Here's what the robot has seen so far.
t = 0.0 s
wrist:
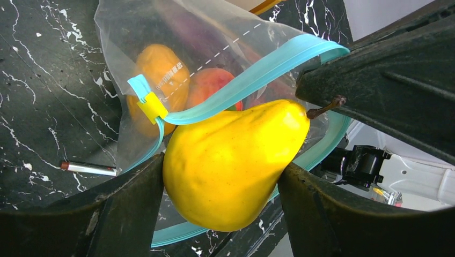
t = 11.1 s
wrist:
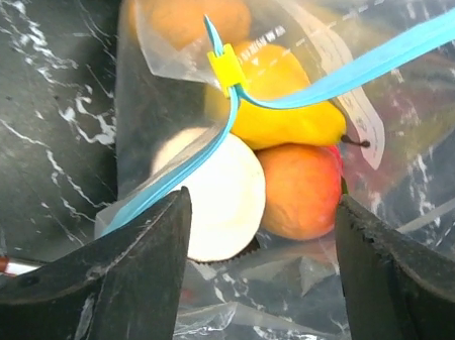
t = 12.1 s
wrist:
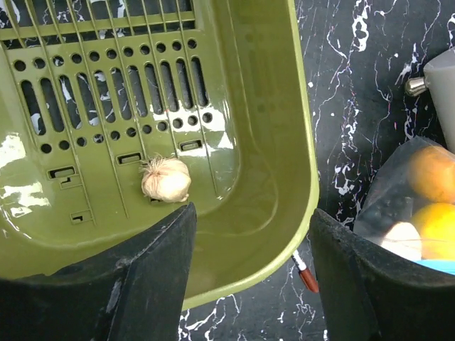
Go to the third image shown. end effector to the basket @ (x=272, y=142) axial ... 10.9 centimeters
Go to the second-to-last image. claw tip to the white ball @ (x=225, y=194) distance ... 10.4 centimeters
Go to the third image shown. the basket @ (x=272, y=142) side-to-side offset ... right 1.6 centimeters
